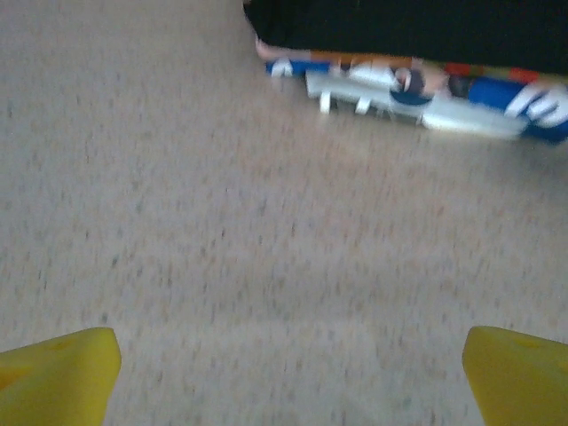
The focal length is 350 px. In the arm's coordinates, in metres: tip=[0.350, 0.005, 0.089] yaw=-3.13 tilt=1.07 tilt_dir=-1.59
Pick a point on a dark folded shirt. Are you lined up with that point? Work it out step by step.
Dark folded shirt: pixel (399, 21)
Going straight down, the gripper lands at: (279, 392)
Error right in the picture ≈ 0.060 m
Error up in the picture ≈ 0.168 m
Picture right, in the arm's axes = (cos(yaw), sin(yaw)) = (cos(-3.13), sin(-3.13)) = (-1.000, -0.012)
Picture up, in the arm's axes = (-sin(yaw), cos(yaw)) = (0.012, -1.000)
Move = error right × picture right + error up × picture up = 0.060 × (-1.000, -0.012) + 0.168 × (0.012, -1.000) = (-0.058, -0.169) m
Goal = tip + move = (0.350, 0.005) + (-0.058, -0.169) = (0.292, -0.164) m
Length of the move = √((-0.058)² + (-0.169)²) = 0.179 m
Lined up (within 0.02 m)? 0.179 ≥ 0.02, so no
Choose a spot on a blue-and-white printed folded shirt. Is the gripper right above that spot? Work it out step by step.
Blue-and-white printed folded shirt: pixel (426, 93)
Going straight down, the gripper lands at: (279, 392)
Error right in the picture ≈ 0.092 m
Error up in the picture ≈ 0.168 m
Picture right, in the arm's axes = (cos(yaw), sin(yaw)) = (cos(-3.13), sin(-3.13)) = (-1.000, -0.012)
Picture up, in the arm's axes = (-sin(yaw), cos(yaw)) = (0.012, -1.000)
Move = error right × picture right + error up × picture up = 0.092 × (-1.000, -0.012) + 0.168 × (0.012, -1.000) = (-0.090, -0.169) m
Goal = tip + move = (0.350, 0.005) + (-0.090, -0.169) = (0.260, -0.164) m
Length of the move = √((-0.090)² + (-0.169)²) = 0.191 m
Lined up (within 0.02 m)? 0.191 ≥ 0.02, so no
